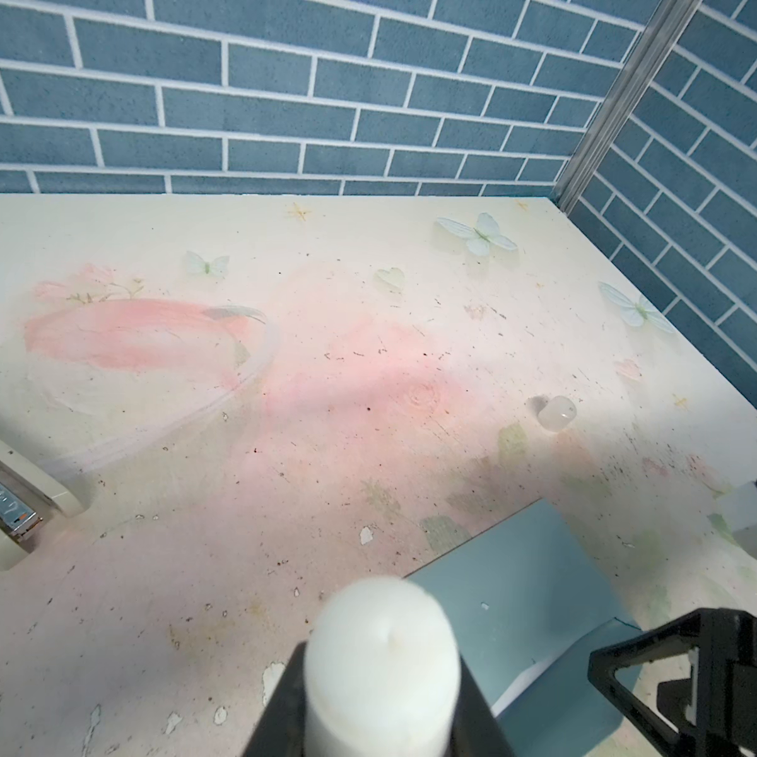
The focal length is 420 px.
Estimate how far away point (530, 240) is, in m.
0.62
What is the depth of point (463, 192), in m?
0.67
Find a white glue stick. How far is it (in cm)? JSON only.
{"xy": [381, 653], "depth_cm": 6.9}
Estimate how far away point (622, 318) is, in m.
0.56
